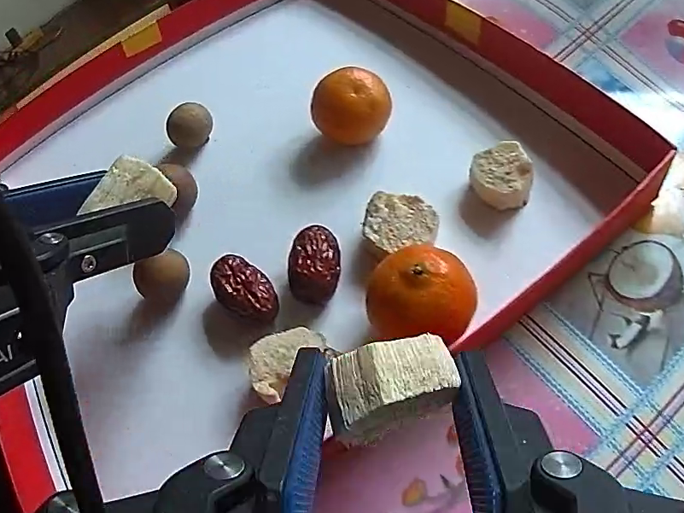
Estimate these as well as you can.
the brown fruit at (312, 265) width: 1.8 centimetres
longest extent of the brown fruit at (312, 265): 2.8 centimetres
